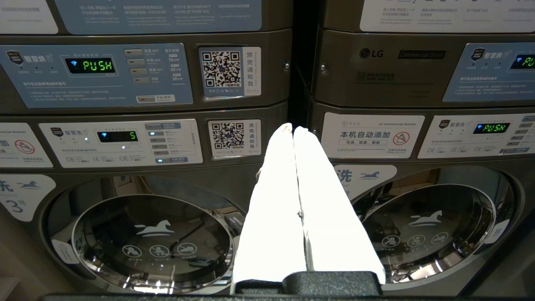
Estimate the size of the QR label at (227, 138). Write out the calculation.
True size: about 10.0 cm
Endpoints: (210, 139), (260, 137)
Apparent size = sqrt((260 - 210)^2 + (139 - 137)^2) = 50 px
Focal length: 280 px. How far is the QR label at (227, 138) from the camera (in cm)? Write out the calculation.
Distance = focal length * true size / apparent size = 280 * 10.0 / 50 = 56.0 cm
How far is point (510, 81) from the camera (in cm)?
49.3
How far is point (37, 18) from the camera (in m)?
0.391
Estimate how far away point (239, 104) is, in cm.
50.5
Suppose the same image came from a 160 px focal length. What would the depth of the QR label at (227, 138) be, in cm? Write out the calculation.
Distance = focal length * true size / apparent size = 160 * 10.0 / 50 = 32.0 cm
